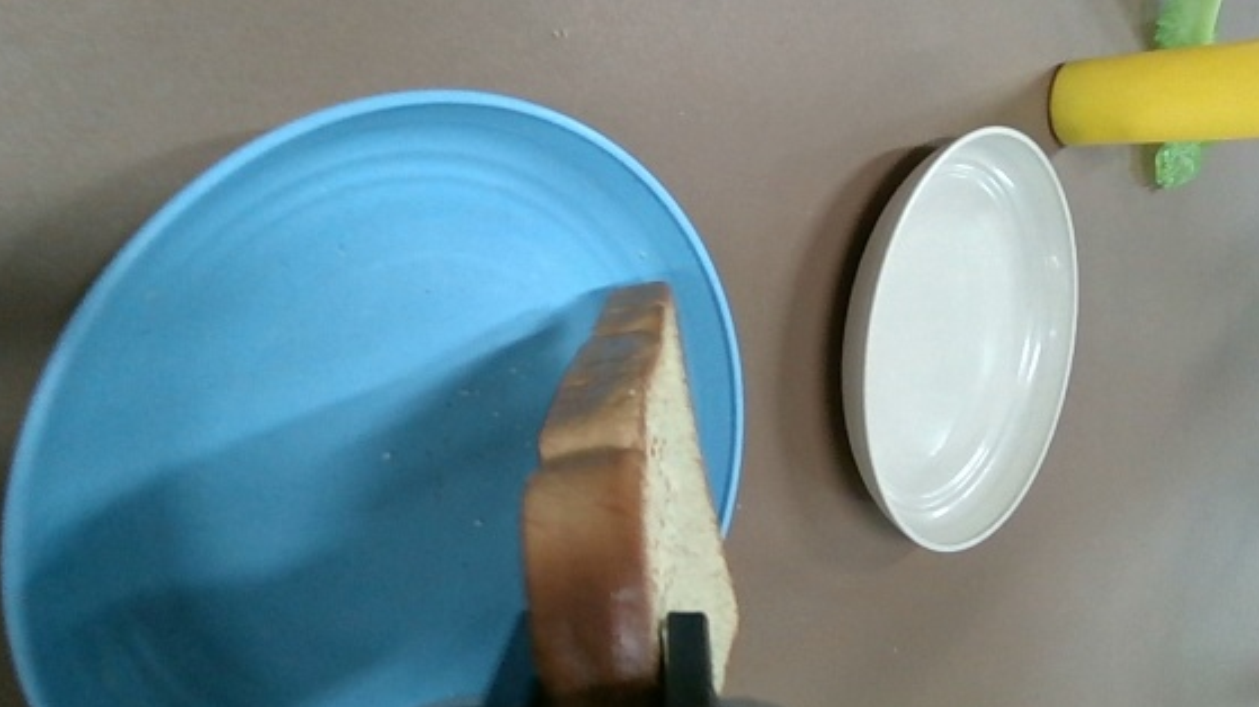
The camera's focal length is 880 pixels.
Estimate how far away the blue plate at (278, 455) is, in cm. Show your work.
True size ≈ 19.1 cm
Edges: (13, 655), (677, 205)
Apparent size = √((677 - 13)² + (655 - 205)²) = 802 px
Depth = focal length × true size / apparent size = 880 × 19.1 / 802 = 21.0 cm
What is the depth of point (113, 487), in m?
0.183
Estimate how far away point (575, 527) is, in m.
0.131
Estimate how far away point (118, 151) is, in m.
0.184
